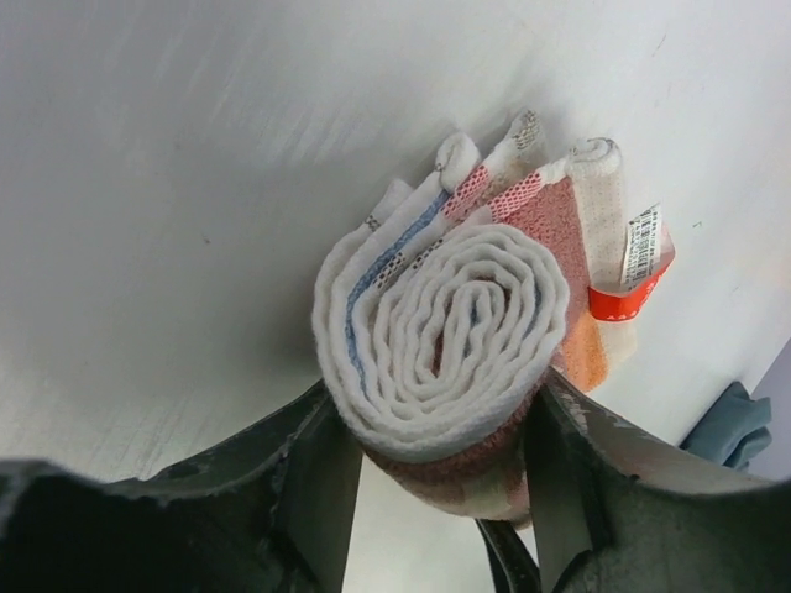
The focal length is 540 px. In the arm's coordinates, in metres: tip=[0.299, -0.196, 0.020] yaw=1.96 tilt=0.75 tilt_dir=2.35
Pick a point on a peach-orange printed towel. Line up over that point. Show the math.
Peach-orange printed towel: at (446, 321)
Spot straight below the gripper: (406, 338)
Offset right in the picture ≈ -0.011 m, ignoring height (the point only appears right of the landing spot because of the viewpoint)
Offset up in the picture ≈ 0.031 m
Picture right, in the arm's axes = (cos(yaw), sin(yaw)) = (cos(1.96), sin(1.96)) = (-0.379, 0.925)
Picture up, in the arm's axes = (-sin(yaw), cos(yaw)) = (-0.925, -0.379)
Move = offset right × picture right + offset up × picture up = -0.011 × (-0.379, 0.925) + 0.031 × (-0.925, -0.379) = (-0.025, -0.022) m
Target = tip + move = (0.299, -0.196) + (-0.025, -0.022) = (0.274, -0.218) m
Length of the move = √((-0.025)² + (-0.022)²) = 0.033 m
Already lined up (within 0.02 m)? 0.033 ≥ 0.02, so no
